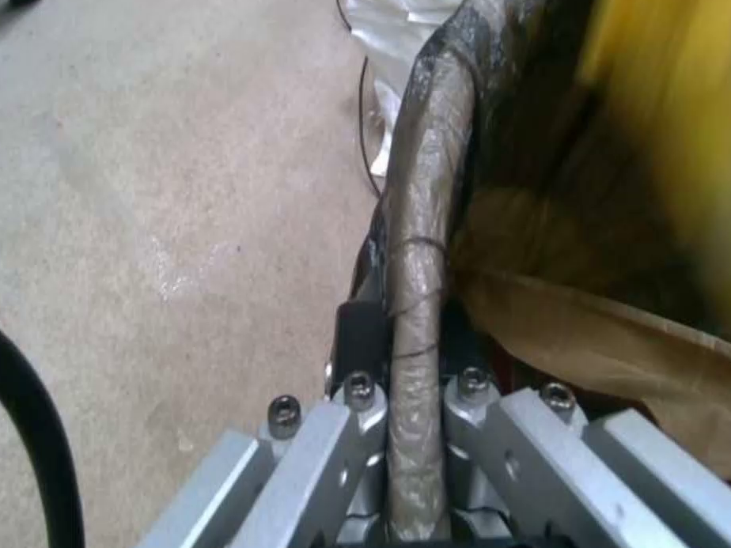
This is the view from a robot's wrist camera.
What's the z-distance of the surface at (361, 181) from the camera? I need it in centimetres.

68.5

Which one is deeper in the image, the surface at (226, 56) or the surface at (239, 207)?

surface at (226, 56)

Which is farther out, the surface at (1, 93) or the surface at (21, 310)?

surface at (1, 93)

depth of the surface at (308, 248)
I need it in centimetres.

61.6

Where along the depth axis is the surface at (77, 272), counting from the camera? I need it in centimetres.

59.7

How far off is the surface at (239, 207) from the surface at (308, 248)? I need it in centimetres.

14.5

